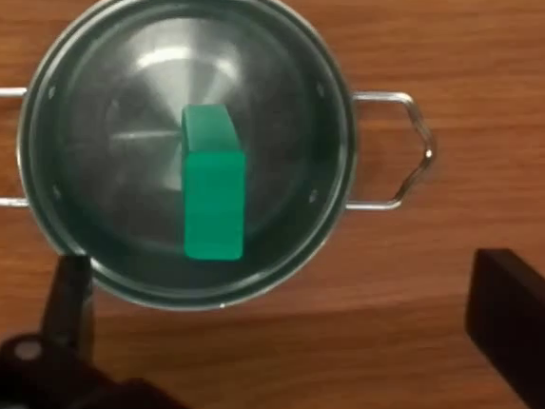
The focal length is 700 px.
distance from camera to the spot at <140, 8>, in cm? 20.3 centimetres
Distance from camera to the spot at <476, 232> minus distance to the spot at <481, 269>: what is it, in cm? 9.0 centimetres
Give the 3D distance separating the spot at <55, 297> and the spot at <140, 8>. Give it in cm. 10.7 centimetres
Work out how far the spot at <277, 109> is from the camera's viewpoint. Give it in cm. 22.7 centimetres
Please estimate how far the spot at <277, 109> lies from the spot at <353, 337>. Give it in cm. 9.3 centimetres
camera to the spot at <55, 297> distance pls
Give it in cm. 12.8 centimetres
